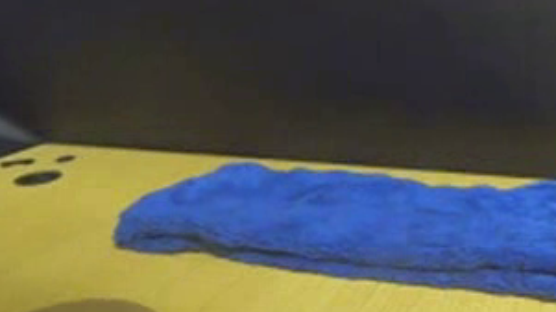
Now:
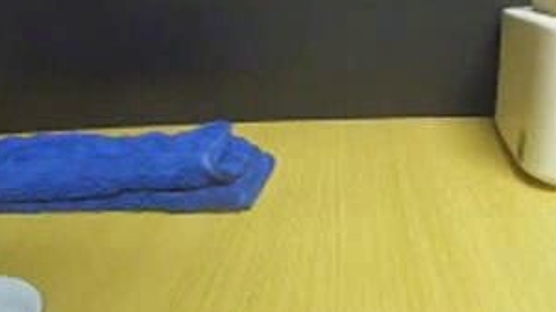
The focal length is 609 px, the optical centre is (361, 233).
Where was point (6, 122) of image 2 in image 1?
[286, 146]
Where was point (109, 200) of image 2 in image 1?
[470, 270]
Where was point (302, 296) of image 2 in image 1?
out of view
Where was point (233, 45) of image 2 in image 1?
out of view
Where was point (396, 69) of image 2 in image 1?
out of view
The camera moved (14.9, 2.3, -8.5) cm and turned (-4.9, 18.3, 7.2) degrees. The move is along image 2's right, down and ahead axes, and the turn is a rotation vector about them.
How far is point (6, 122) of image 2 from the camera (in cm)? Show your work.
In image 1: (286, 146)
Lens distortion: too large to triangulate
Depth ≈ 63.3 cm
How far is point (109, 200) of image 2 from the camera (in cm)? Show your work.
In image 1: (470, 270)
Lens distortion: too large to triangulate
Depth ≈ 45.4 cm
